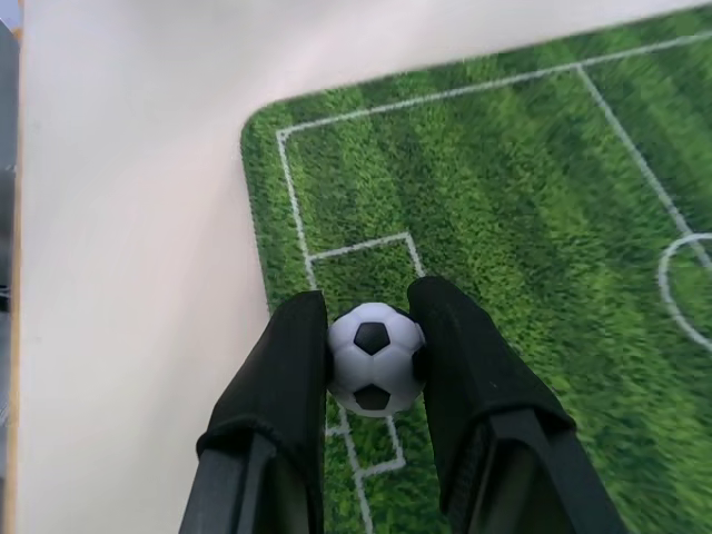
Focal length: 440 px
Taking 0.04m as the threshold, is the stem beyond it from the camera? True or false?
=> not in this picture
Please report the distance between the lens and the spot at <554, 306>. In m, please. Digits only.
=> 0.124
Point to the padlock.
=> no padlock in this image
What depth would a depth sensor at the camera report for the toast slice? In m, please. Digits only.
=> no toast slice visible
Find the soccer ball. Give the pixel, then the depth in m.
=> <376, 357>, 0.081m
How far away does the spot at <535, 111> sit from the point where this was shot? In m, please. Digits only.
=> 0.155
